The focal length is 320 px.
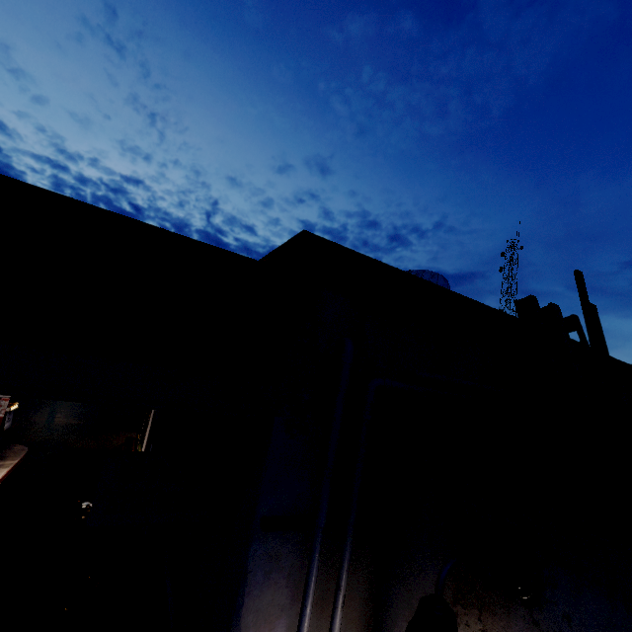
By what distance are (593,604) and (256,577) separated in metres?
1.41

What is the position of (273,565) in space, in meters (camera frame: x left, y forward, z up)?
(0.22, 1.65, -1.30)

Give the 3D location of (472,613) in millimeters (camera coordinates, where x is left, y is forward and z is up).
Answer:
(-724, 1461, -1376)

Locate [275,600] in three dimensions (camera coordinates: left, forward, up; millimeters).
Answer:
(213, 1639, -1477)

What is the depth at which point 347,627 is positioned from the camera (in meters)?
1.83

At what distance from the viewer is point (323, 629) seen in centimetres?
176

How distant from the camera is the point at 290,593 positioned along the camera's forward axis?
168 centimetres

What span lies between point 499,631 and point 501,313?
6.55ft

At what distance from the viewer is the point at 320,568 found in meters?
1.77

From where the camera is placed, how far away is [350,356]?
1.80m

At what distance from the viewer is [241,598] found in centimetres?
156

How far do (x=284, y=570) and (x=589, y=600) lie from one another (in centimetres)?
131

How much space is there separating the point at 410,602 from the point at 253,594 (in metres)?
0.87

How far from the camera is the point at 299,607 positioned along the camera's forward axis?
1.70 meters

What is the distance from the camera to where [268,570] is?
1632 millimetres

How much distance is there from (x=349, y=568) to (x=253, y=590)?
1.68 feet

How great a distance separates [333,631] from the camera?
1656mm
